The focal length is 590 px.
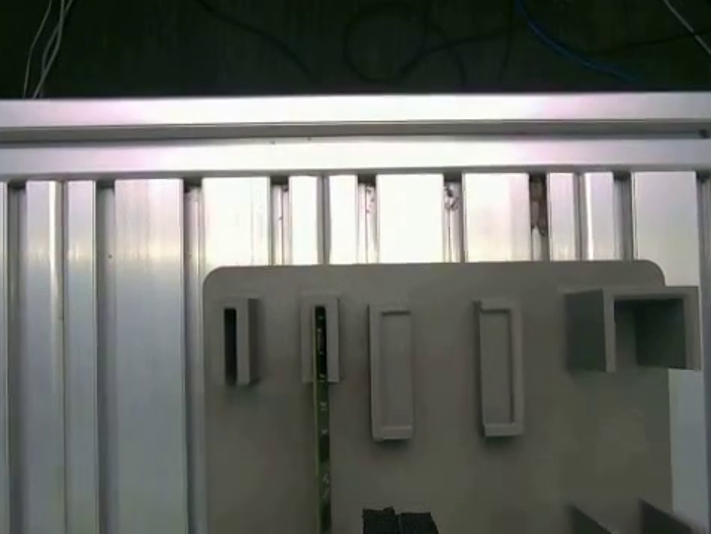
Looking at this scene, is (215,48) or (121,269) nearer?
(121,269)

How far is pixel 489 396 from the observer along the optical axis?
0.25 metres

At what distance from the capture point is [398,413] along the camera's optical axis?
0.812ft

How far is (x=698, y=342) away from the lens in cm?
22.6

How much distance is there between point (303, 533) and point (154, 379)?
9.5 cm

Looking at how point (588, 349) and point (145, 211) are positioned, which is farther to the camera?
point (145, 211)

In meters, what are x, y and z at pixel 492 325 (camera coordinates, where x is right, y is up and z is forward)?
(0.059, -0.026, 0.253)

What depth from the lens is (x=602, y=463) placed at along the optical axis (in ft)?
0.84

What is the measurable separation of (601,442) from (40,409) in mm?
252

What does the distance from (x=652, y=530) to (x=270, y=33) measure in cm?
109.6

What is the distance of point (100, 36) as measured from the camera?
44.87 inches

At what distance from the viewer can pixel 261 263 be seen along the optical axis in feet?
0.89

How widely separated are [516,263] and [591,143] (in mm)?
69

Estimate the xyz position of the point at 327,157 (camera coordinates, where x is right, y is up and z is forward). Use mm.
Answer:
(-13, 50, 276)

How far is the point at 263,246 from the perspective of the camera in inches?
10.66

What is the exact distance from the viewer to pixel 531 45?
115.9 centimetres

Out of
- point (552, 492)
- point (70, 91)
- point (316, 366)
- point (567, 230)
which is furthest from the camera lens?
point (70, 91)

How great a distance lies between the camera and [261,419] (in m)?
0.26

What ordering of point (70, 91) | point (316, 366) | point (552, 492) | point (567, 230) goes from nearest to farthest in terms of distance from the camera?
point (316, 366)
point (552, 492)
point (567, 230)
point (70, 91)

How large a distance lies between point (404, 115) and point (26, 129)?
0.17m

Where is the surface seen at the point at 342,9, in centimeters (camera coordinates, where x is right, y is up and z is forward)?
(-2.5, 48.7, 115.4)

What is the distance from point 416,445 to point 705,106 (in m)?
0.21
